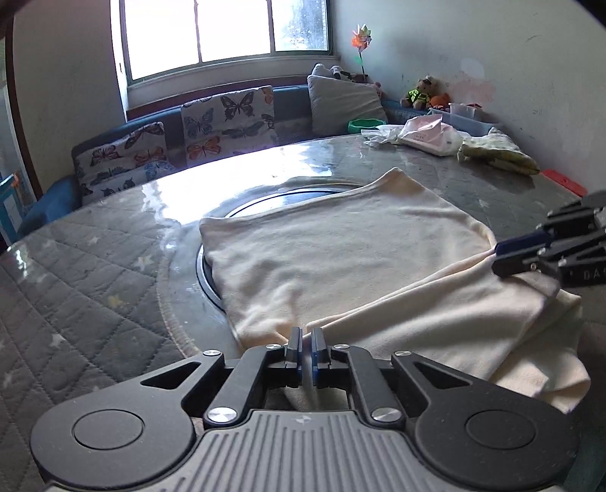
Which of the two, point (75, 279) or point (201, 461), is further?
point (75, 279)

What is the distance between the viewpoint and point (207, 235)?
0.923 feet

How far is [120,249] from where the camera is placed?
29.4cm

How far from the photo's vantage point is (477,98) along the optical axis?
53.87 inches

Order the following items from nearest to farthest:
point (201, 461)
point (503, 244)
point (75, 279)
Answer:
point (201, 461) → point (503, 244) → point (75, 279)

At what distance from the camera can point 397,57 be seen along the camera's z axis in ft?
5.793

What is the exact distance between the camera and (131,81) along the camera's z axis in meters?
1.699

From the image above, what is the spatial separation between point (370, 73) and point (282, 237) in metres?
2.608

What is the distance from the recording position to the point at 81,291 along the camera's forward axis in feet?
0.773

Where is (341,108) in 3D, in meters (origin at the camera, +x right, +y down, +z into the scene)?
(0.254, -1.117, 1.764)

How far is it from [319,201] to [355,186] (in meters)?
0.078

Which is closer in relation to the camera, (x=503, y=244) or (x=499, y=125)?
(x=503, y=244)

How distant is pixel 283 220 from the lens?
31.2cm

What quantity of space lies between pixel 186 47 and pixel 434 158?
2567 mm

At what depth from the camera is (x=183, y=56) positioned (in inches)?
72.58

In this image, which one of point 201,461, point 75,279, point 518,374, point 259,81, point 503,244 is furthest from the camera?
point 259,81

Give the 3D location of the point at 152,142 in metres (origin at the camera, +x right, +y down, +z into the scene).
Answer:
(-0.910, -0.739, 1.384)

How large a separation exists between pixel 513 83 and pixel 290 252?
73.62 inches

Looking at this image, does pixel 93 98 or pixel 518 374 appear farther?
pixel 93 98

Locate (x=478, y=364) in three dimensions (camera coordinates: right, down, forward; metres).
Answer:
(0.109, 0.061, 0.144)

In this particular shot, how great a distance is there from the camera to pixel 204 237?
27.9cm

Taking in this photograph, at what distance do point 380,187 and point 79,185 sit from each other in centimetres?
172.6

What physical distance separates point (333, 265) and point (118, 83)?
1.980 meters
